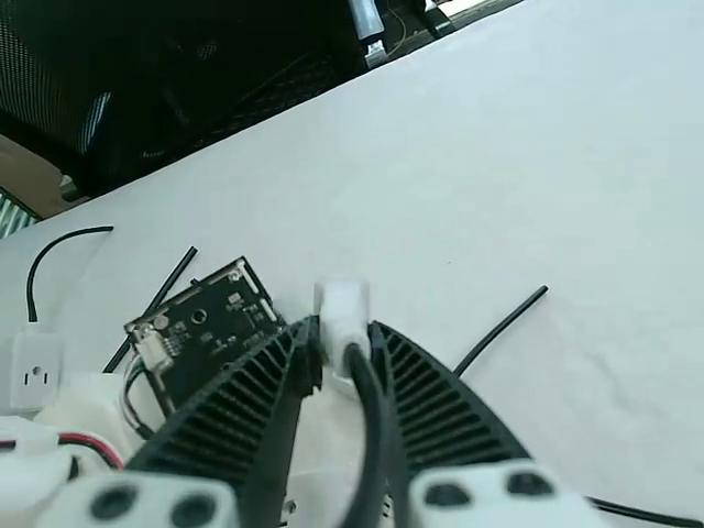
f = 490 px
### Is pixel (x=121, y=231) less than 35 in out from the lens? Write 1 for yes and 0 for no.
1

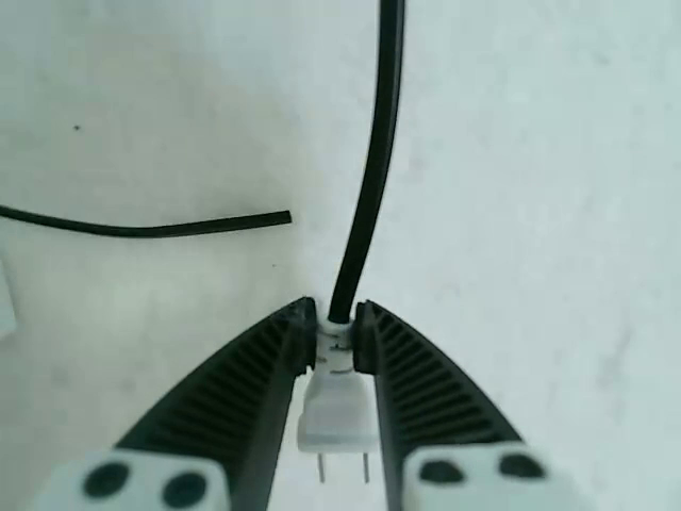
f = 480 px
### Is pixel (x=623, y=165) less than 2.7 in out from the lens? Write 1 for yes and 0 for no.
0

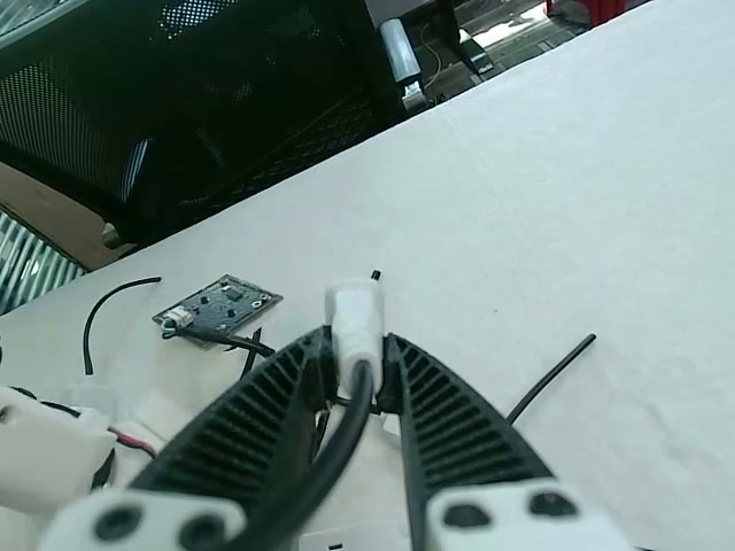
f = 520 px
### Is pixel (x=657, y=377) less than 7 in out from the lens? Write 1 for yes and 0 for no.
0

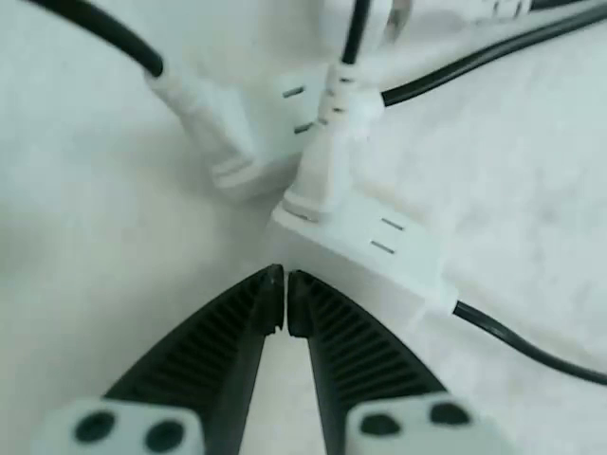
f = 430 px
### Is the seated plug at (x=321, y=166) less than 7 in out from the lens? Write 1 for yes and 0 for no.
1

